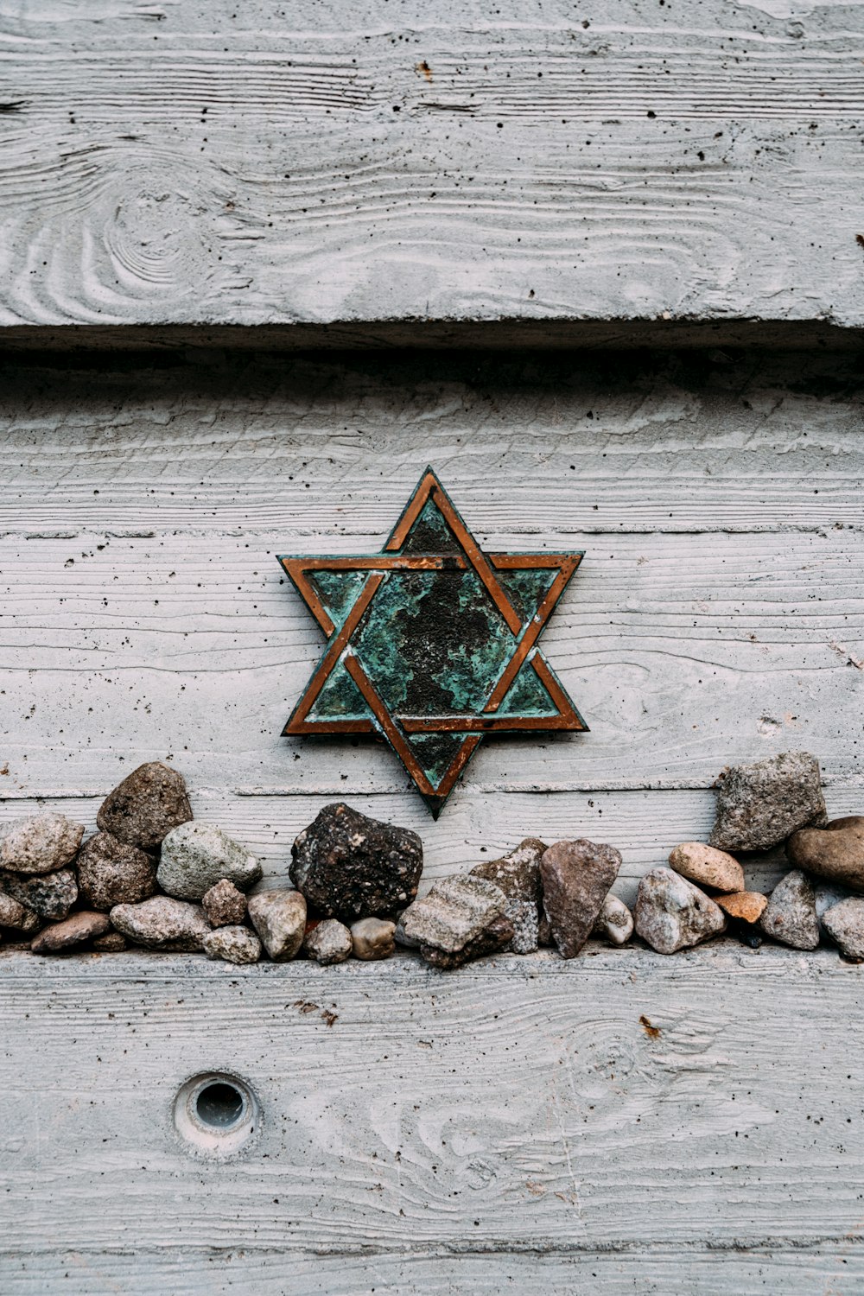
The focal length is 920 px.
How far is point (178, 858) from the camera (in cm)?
46.5
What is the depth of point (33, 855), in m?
0.46
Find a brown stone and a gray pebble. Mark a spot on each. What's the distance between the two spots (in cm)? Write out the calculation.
Brown stone: at (575, 889), depth ≈ 46.2 cm
Gray pebble: at (767, 801), depth ≈ 47.3 cm
Offset in the image plane ≈ 11.0 cm
Depth offset = 47.3 − 46.2 = 1.1 cm
Straight-line distance = √(offset in the image plane² + depth offset²) = √(11.0² + 1.1²) = 11.1 cm
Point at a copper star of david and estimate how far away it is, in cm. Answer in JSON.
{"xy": [431, 642], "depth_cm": 48.4}
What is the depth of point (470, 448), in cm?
50.6
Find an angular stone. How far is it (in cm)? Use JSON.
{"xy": [357, 865], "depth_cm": 45.8}
